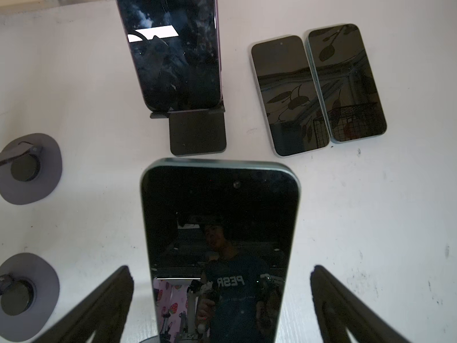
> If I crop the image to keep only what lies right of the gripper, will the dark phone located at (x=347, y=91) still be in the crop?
yes
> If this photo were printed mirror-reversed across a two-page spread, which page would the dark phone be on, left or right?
left
